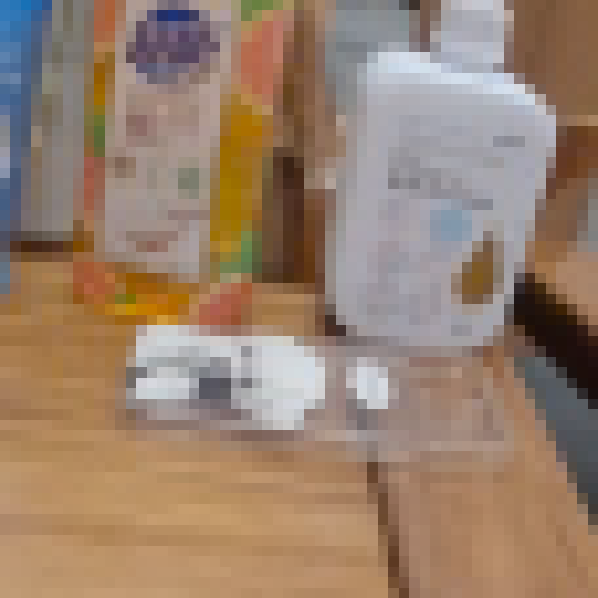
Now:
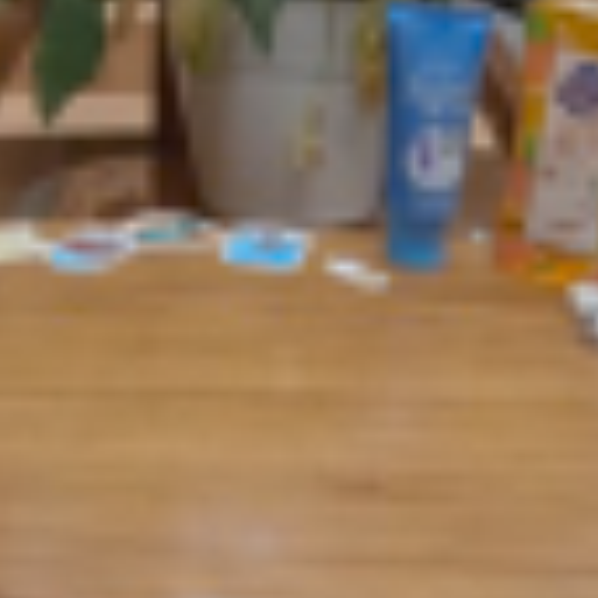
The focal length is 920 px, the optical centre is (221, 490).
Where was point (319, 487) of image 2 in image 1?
out of view
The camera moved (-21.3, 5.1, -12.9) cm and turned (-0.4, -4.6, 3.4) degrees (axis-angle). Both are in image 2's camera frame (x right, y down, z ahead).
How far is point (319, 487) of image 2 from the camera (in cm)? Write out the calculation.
Match in image 1: out of view, so can't triangulate
Depth by eye: about 36.4 cm
